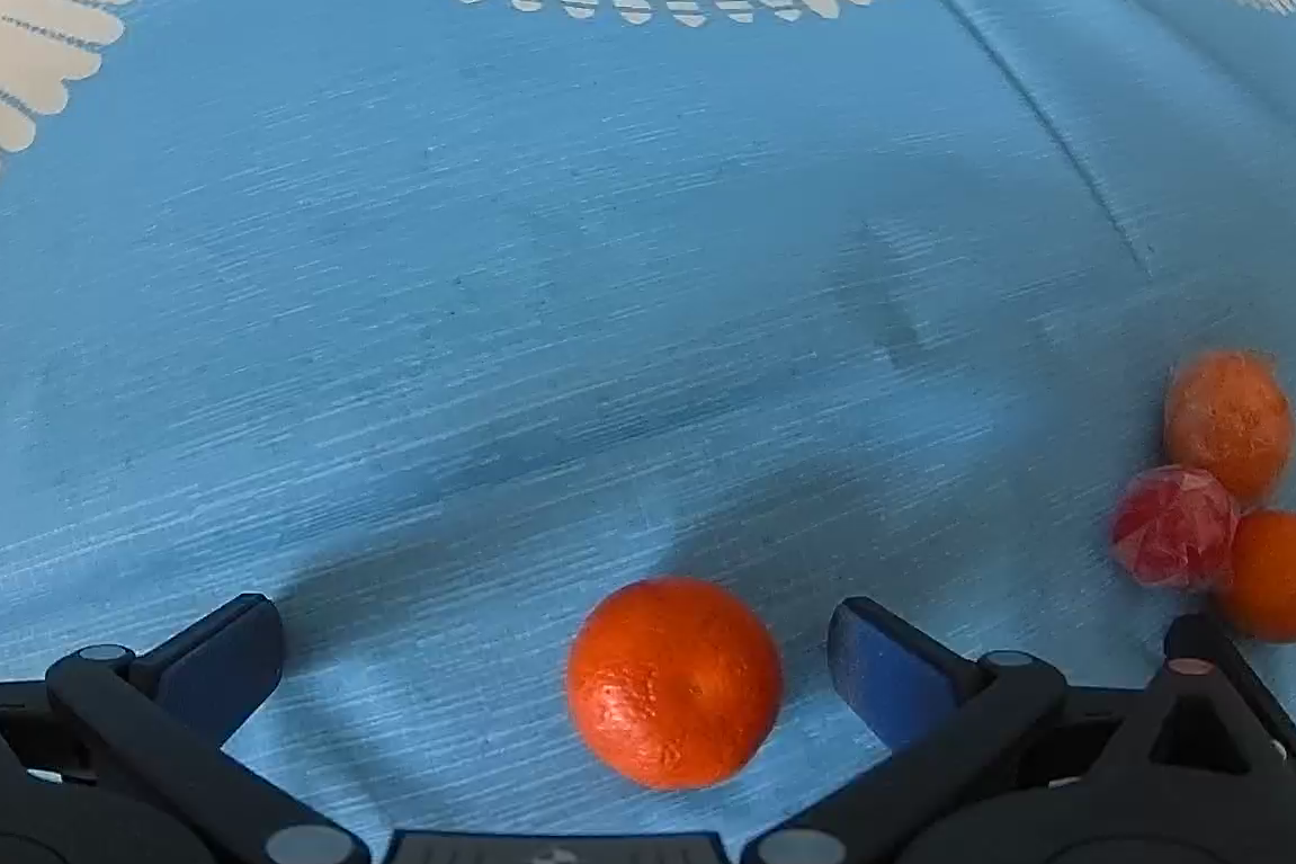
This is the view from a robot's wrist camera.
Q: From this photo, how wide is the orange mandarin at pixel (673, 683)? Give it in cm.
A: I'd put it at 3.5cm.
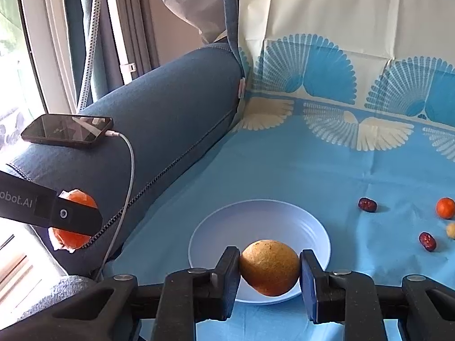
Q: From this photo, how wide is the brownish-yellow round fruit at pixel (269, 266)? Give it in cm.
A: I'd put it at 2.4cm.
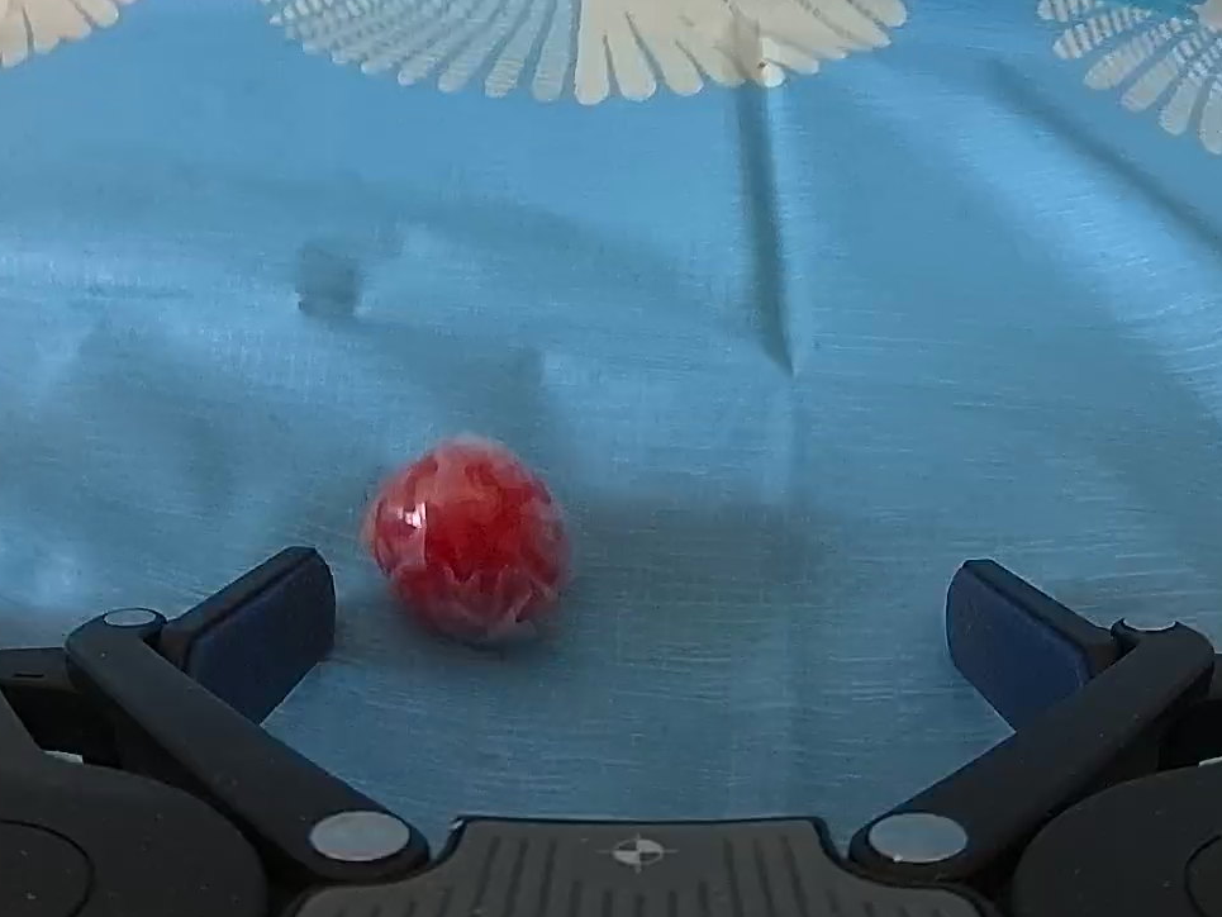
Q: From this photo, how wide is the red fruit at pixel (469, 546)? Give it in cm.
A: I'd put it at 2.9cm.
